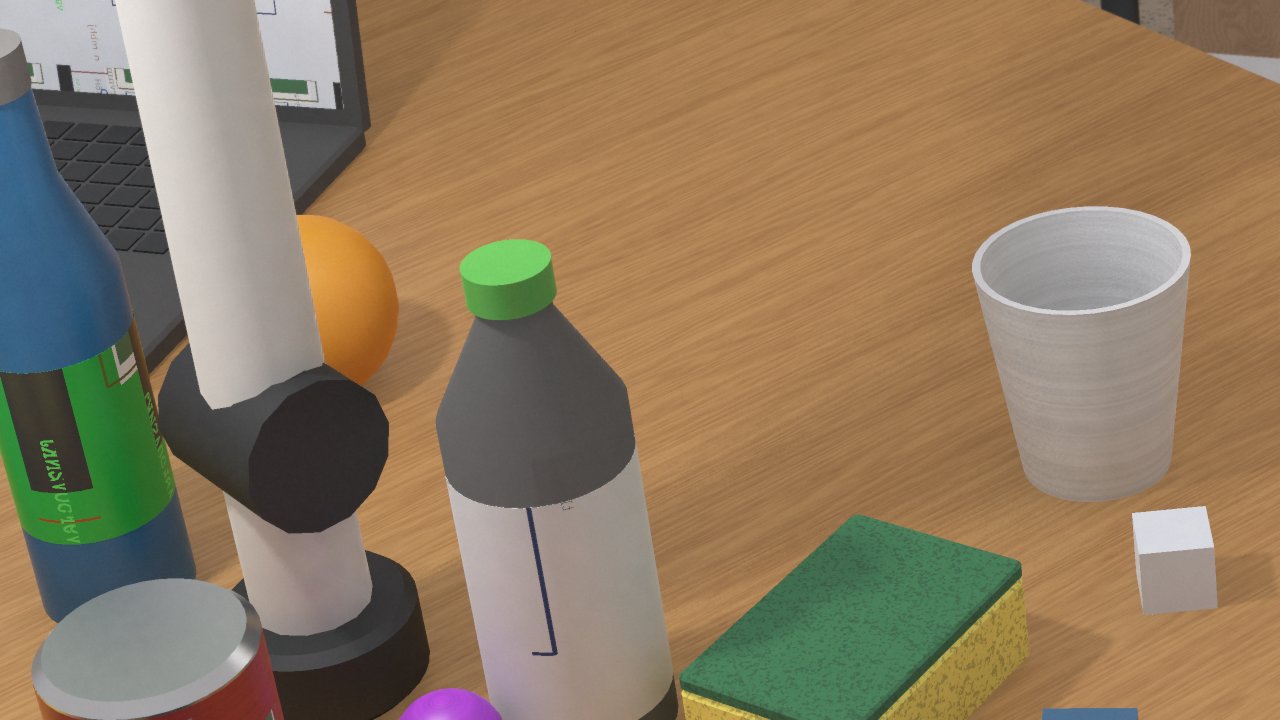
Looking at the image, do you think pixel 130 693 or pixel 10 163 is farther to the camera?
pixel 10 163

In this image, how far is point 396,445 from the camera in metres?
1.352

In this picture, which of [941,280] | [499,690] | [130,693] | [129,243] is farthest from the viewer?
[129,243]

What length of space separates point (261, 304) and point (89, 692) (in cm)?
15.1

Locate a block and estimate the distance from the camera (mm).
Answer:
(1175, 560), 1171 mm

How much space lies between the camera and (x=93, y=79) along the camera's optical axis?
5.354 feet

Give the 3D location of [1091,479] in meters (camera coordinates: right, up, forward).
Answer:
(0.168, -0.044, 1.242)

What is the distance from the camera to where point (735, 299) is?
4.645 ft

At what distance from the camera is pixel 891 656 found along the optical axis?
1114 mm

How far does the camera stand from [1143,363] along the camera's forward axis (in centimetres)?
121.3

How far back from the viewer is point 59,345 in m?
1.203

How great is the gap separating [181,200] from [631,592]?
0.199m

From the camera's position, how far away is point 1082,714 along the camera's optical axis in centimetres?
109.0

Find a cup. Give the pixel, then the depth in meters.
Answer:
(1092, 361), 1.207 meters

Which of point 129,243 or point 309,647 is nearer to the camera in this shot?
point 309,647

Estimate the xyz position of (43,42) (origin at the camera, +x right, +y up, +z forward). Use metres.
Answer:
(-0.292, 0.155, 1.635)

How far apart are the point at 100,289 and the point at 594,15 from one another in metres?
0.527

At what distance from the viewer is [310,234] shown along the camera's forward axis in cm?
135.9

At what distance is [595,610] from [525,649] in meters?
0.029
